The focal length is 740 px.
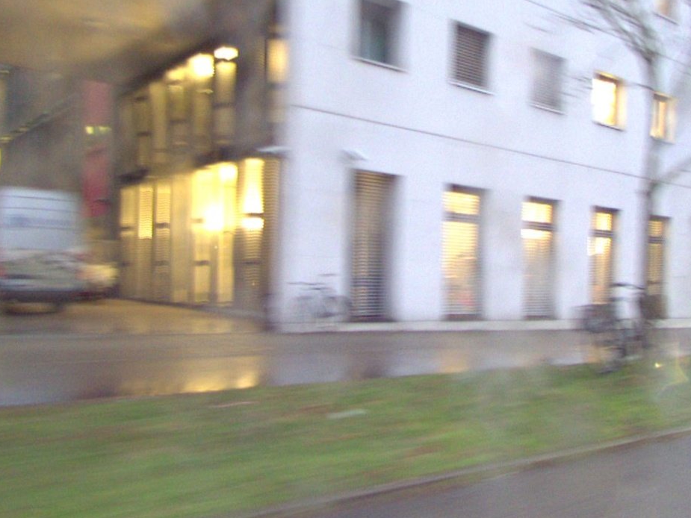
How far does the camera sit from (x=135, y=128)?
2427cm

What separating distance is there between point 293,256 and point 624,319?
20.8 feet

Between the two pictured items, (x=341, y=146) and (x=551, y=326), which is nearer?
(x=341, y=146)

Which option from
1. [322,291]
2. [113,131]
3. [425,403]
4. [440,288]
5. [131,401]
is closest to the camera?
[131,401]

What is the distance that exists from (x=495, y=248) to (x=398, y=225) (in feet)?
9.47

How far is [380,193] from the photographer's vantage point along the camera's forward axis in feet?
51.9

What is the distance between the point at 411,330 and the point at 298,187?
12.1ft

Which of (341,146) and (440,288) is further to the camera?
(440,288)

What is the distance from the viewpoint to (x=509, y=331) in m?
16.3

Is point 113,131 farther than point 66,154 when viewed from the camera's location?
No

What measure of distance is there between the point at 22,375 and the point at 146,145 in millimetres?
16831

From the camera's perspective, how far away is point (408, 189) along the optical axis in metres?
15.5

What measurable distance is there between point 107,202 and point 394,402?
827 inches

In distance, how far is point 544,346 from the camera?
13.0 m

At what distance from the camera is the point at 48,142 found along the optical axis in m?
31.7

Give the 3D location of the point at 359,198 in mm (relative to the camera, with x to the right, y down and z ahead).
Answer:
(304, -1216, 15445)

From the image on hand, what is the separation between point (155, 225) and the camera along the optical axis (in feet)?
75.9

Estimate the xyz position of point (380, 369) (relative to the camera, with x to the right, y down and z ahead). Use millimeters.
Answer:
(425, 1281, 8843)

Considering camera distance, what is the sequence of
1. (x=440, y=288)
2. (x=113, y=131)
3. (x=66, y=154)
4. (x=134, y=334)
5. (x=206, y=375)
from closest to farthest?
1. (x=206, y=375)
2. (x=134, y=334)
3. (x=440, y=288)
4. (x=113, y=131)
5. (x=66, y=154)

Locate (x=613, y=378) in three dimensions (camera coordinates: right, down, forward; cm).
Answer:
(325, 139, 882)

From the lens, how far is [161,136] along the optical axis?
22977 millimetres

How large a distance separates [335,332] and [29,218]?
21.7ft

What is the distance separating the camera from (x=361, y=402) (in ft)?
22.5
